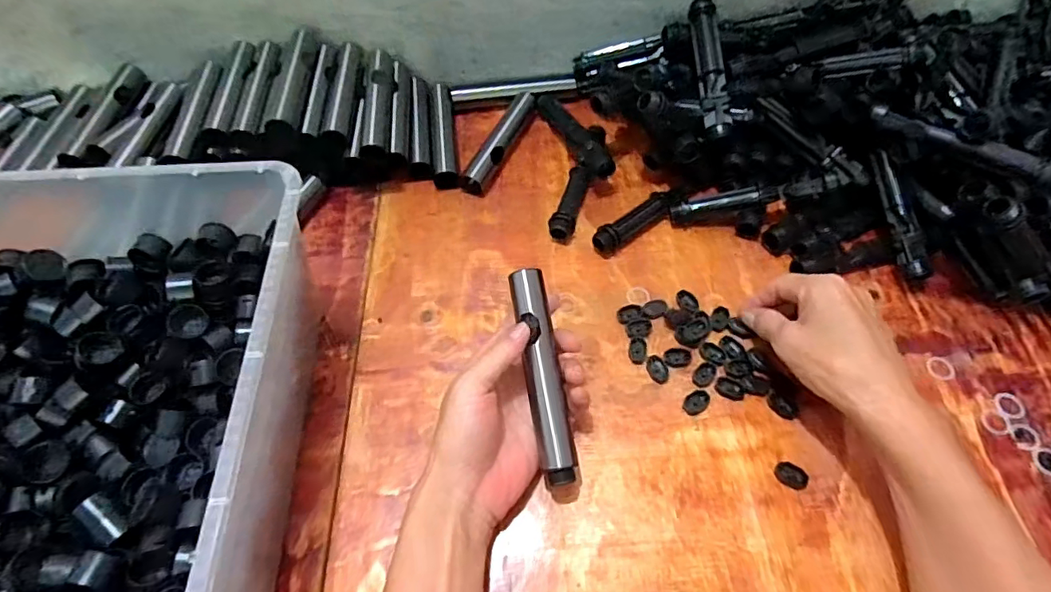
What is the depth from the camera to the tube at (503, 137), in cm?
56.6
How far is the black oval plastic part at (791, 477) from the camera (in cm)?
38.7
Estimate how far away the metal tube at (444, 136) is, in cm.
57.7
